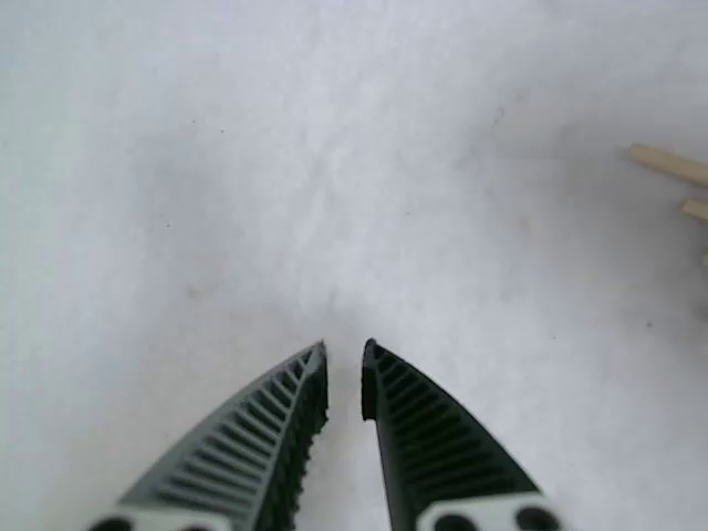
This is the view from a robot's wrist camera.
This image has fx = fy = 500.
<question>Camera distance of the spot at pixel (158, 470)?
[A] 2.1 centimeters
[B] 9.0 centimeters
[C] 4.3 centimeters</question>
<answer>[B] 9.0 centimeters</answer>
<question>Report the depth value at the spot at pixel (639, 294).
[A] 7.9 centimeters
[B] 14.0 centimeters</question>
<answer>[B] 14.0 centimeters</answer>
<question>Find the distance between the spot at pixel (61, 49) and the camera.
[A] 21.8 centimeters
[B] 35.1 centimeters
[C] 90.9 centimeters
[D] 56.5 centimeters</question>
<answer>[A] 21.8 centimeters</answer>
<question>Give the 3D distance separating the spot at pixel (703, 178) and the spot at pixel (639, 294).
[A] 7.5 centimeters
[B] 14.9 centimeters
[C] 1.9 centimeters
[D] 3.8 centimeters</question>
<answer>[D] 3.8 centimeters</answer>
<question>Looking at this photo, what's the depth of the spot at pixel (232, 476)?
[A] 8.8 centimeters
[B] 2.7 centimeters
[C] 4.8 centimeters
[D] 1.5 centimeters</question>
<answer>[A] 8.8 centimeters</answer>
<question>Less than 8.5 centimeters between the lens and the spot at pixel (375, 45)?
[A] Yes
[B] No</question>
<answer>[B] No</answer>
